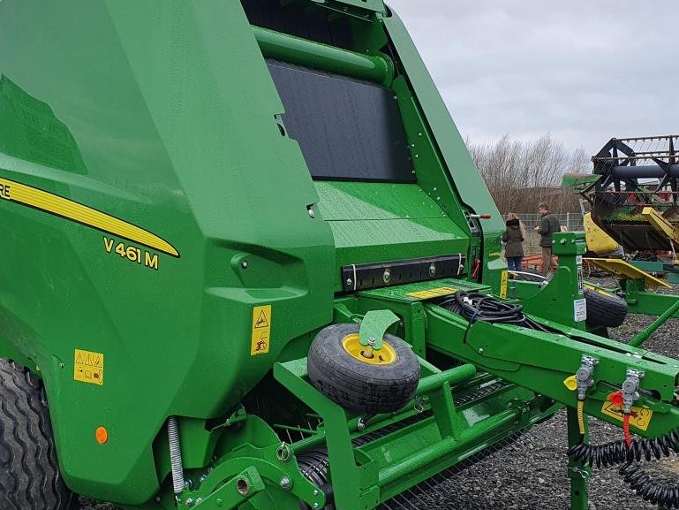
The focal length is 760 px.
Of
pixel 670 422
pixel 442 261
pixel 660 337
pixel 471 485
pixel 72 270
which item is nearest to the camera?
pixel 670 422

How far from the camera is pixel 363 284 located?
9.45 ft

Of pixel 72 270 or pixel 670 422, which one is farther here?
pixel 72 270

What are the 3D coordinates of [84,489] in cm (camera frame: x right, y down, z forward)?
(-89, 82, 270)

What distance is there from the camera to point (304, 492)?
86.0 inches

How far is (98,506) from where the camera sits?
151 inches

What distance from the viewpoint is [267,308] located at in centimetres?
237

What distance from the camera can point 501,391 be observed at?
3046 mm

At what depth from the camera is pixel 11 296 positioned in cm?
294

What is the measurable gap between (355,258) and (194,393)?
2.66 ft

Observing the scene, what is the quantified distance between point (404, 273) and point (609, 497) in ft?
5.93

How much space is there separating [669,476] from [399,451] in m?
2.34

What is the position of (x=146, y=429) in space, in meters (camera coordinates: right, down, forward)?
(-0.63, 0.57, 2.51)

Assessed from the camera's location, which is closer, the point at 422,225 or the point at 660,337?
the point at 422,225

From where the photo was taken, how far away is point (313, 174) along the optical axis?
10.8ft

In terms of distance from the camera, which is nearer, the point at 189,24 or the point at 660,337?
the point at 189,24

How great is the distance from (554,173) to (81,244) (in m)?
35.3

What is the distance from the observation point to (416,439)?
264cm

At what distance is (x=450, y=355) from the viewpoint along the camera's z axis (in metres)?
2.77

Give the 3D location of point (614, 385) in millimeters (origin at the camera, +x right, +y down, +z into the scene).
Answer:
(856, 406, 2339)

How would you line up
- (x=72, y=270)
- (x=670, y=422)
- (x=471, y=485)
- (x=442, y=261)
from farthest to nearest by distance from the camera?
(x=471, y=485), (x=442, y=261), (x=72, y=270), (x=670, y=422)

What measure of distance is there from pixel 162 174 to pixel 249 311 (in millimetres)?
510

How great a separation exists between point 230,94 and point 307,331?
0.83m
